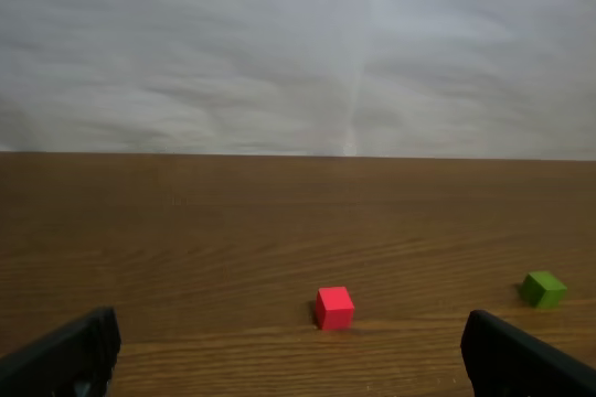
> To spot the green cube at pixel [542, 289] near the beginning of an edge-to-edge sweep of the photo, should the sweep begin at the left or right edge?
right
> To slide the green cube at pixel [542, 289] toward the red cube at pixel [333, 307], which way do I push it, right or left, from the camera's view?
left
